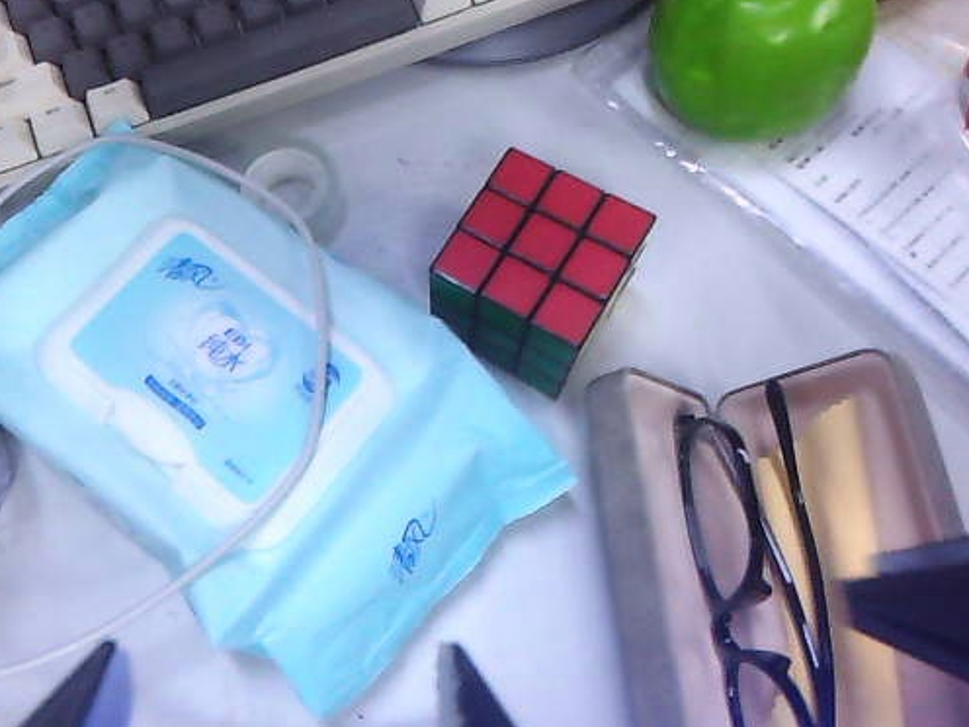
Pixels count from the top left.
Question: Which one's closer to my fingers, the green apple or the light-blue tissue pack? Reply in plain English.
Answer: I'd say the light-blue tissue pack.

